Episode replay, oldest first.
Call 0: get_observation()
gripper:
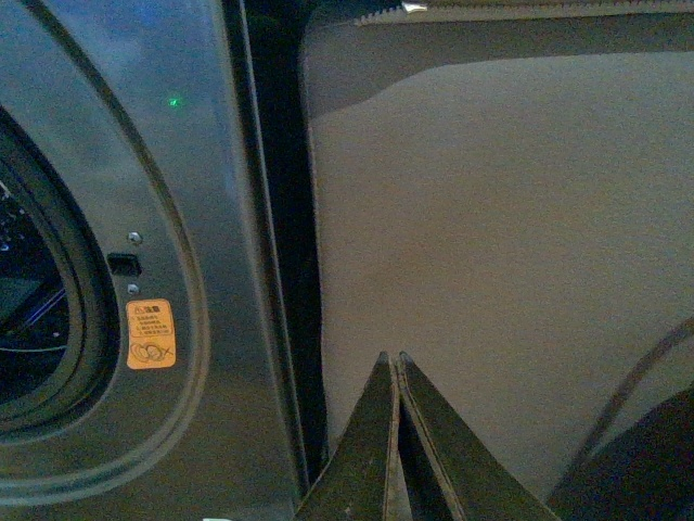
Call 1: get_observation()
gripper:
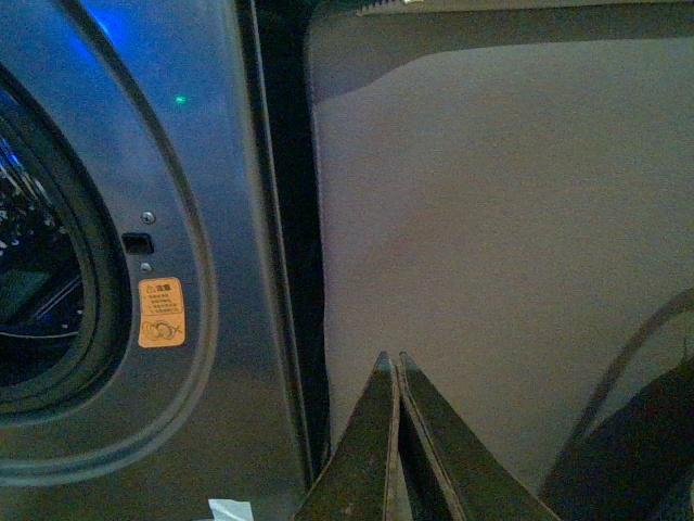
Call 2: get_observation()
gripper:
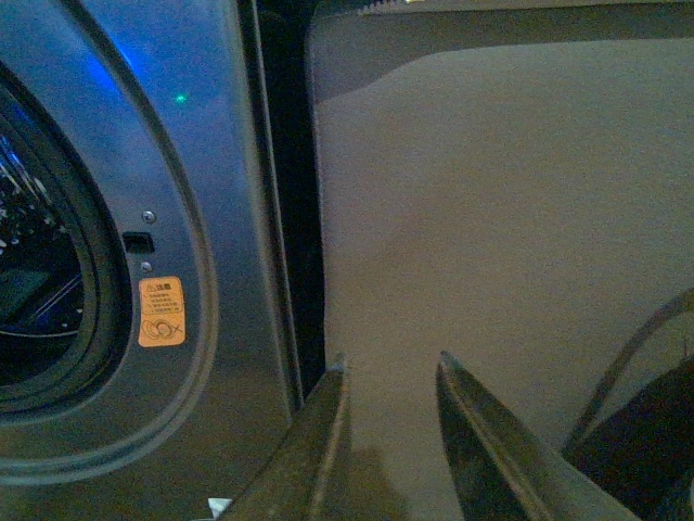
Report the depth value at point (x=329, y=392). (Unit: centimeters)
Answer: 8.4 cm
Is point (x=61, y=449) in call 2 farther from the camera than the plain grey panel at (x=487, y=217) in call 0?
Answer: Yes
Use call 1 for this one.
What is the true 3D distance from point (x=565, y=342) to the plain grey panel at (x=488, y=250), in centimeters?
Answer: 10.2 cm
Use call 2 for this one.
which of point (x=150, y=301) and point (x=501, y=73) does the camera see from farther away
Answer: Point (x=150, y=301)
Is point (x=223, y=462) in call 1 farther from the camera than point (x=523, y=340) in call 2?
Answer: Yes
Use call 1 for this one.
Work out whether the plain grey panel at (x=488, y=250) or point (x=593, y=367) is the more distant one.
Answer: Point (x=593, y=367)
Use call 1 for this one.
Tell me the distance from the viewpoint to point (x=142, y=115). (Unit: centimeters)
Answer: 24.3 cm
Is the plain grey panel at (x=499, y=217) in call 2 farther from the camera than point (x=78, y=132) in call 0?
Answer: Yes
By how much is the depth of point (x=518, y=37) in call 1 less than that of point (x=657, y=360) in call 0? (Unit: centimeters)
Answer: 7.6 cm
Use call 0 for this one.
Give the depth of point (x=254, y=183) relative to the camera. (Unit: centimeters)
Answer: 24.9 cm
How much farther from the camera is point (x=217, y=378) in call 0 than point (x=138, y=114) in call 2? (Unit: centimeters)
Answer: 7.6 cm
